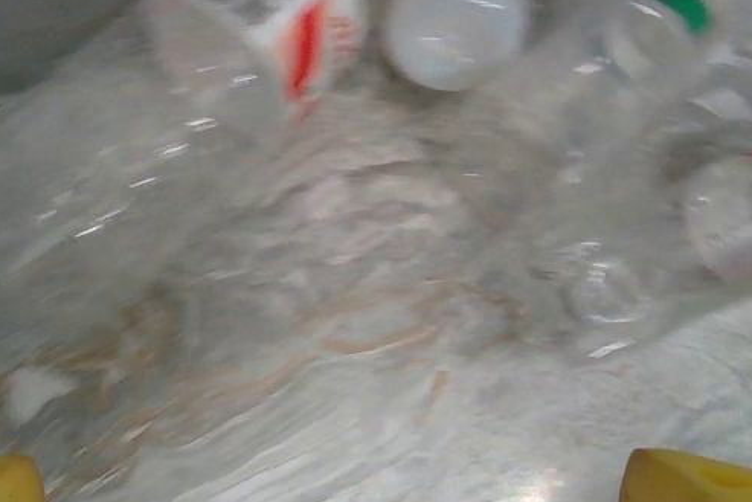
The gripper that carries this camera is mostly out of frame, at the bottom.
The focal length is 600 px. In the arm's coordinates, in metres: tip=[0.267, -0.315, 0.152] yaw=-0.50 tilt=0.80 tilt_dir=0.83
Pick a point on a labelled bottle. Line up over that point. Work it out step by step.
Labelled bottle: pixel (260, 23)
Spot straight below the gripper: (244, 473)
Offset right in the picture ~ -0.007 m (measured parallel to the ground, though from here the point appears right of the landing spot)
Offset up in the picture ~ 0.140 m
Picture right, in the arm's axes = (cos(yaw), sin(yaw)) = (cos(-0.50), sin(-0.50)) = (0.878, -0.479)
Picture up, in the arm's axes = (-sin(yaw), cos(yaw)) = (0.479, 0.878)
Move = offset right * picture right + offset up * picture up = -0.007 * (0.878, -0.479) + 0.140 * (0.479, 0.878) = (0.061, 0.126) m
Goal = tip + move = (0.267, -0.315) + (0.061, 0.126) = (0.328, -0.189) m
Length of the move = sqrt(0.061**2 + 0.126**2) = 0.140 m
Already lined up (within 0.02 m)? 0.140 >= 0.02, so no
